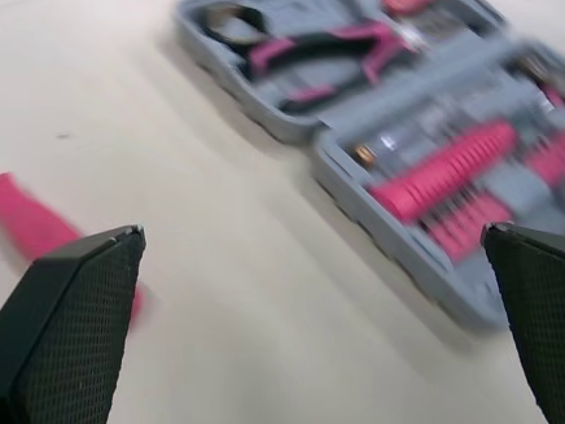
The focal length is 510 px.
Along the camera's viewing axis, the spot at pixel (277, 145) is 253mm out.
The spot at pixel (478, 188) lies at roughly 236mm from the camera.
Between the spot at pixel (360, 348) and the spot at pixel (176, 135), the greater distance from the camera belongs to the spot at pixel (176, 135).
A straight line from the spot at pixel (277, 145) to the spot at pixel (189, 145) would be 43mm long.
The camera sees the spot at pixel (344, 257) at a depth of 220mm.
From where the picture was taken, the spot at pixel (189, 145) is about 244mm away.
